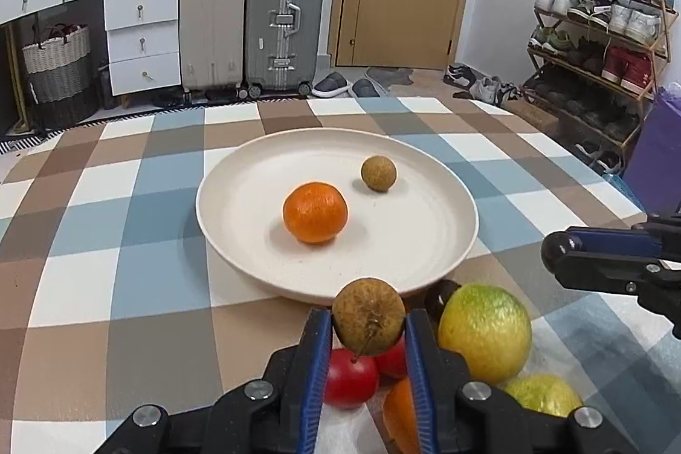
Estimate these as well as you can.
Which side of the photo is the checked cloth located at x=76, y=268 not on, left or right? Right
If the left and right halves of the photo were swapped, would the part of the cream plate located at x=232, y=236 end up in the right half? Yes
